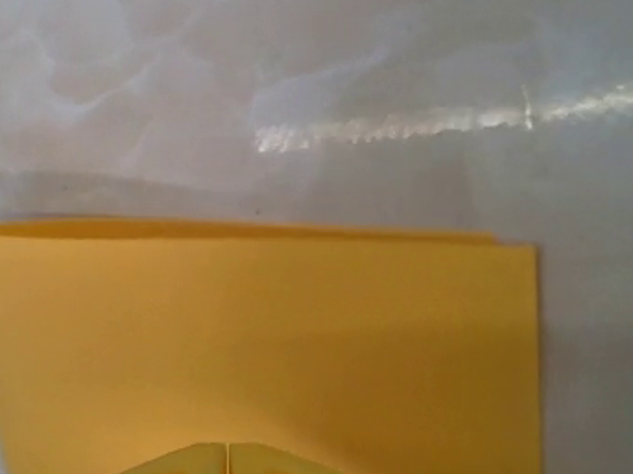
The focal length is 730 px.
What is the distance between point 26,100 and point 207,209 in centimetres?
4.2

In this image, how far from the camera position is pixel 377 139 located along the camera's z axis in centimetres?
9.1

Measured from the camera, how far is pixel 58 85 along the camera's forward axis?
117 millimetres

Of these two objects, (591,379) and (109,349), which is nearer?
(591,379)

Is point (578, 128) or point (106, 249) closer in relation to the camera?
point (578, 128)

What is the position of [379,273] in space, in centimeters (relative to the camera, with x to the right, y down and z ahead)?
(0.8, 0.5, 9.3)

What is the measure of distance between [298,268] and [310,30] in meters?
0.031

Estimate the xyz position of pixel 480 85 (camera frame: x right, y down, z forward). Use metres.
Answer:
(0.018, -0.017, 0.084)

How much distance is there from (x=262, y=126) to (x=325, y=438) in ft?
0.143

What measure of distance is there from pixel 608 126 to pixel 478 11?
0.061 feet

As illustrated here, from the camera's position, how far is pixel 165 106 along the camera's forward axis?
0.350 feet

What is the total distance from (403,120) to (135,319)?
5.3 centimetres

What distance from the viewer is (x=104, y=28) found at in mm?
109

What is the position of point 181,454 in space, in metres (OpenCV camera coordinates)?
(-0.016, 0.025, 0.084)

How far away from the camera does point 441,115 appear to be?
0.087 m

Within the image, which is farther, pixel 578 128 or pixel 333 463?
pixel 333 463

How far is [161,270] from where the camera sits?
10.8 cm

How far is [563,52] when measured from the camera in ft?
0.260

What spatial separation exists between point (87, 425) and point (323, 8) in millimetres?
81

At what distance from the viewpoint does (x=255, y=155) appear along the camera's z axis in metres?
0.101

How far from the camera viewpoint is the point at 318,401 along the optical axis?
3.96 inches
